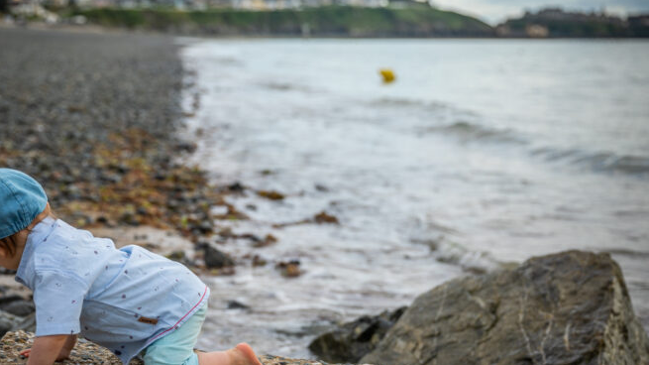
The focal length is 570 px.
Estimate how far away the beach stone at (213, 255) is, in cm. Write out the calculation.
Edge pixels: (197, 245), (233, 266)
Real size ≈ 44.6 cm
Size in the image = √((233 − 197)² + (266 − 245)²) = 42 px
Depth = focal length × real size ÷ size in the image = 570 × 44.6 ÷ 42 = 605.3 cm
